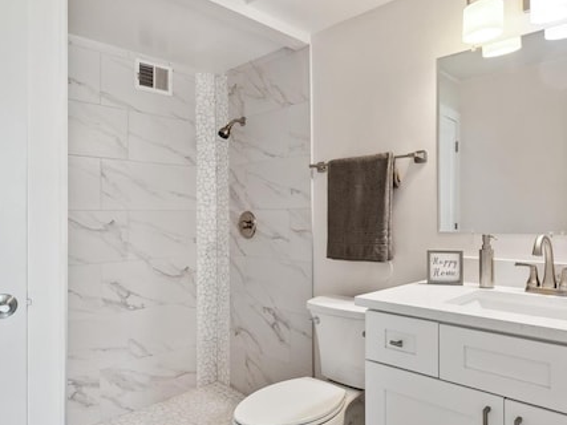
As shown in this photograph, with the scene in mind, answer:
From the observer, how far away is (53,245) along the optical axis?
1.38 metres

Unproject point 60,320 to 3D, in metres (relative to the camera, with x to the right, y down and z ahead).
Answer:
(-0.70, 0.35, 1.39)

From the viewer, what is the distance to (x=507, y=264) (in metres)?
1.43

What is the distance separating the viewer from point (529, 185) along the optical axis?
1410 mm

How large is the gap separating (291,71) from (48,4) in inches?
48.9

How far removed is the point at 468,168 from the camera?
5.23 feet

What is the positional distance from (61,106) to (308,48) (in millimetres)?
1307

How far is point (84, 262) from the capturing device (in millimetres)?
2390

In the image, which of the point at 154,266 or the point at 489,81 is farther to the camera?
the point at 154,266

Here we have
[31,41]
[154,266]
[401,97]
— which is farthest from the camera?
[154,266]

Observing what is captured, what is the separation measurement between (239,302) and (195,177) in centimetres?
88

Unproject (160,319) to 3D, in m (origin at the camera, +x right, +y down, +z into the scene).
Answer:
(-0.76, 0.67, 2.63)

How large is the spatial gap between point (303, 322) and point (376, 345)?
3.24 feet

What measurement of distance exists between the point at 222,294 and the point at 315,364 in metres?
0.93

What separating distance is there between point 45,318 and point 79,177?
1211mm

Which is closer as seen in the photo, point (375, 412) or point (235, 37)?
point (375, 412)

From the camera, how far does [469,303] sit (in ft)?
4.41

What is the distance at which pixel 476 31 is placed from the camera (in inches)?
57.4

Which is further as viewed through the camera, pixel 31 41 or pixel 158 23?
pixel 158 23

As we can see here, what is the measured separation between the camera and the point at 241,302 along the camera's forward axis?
267 centimetres

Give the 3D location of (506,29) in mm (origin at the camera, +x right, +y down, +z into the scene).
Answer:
(852, -696, 1485)

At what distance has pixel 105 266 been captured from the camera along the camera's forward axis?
246 centimetres

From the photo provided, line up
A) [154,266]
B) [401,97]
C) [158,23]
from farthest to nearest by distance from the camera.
[154,266]
[158,23]
[401,97]
